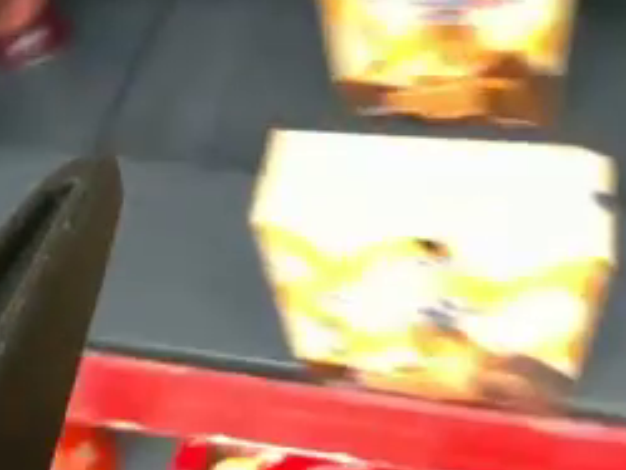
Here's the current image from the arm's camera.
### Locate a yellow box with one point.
(438, 270)

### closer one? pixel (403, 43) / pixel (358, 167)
pixel (358, 167)

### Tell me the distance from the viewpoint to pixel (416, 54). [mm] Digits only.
426

